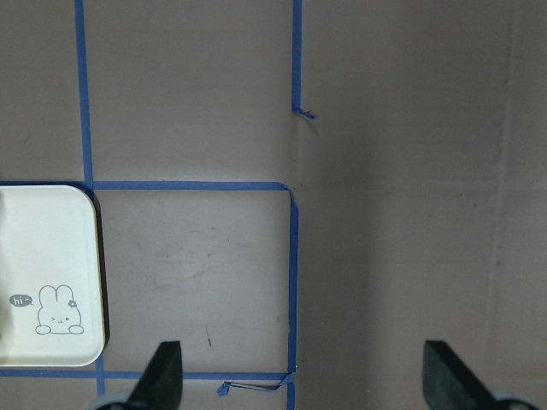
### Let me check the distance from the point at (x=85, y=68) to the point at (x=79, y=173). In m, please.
0.119 m

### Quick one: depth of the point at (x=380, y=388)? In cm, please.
49.7 cm

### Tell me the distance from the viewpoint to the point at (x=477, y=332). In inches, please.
19.2 in

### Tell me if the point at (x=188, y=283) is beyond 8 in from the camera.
Yes

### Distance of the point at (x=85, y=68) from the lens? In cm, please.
44.3 cm

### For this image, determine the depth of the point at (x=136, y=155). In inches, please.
18.0 in

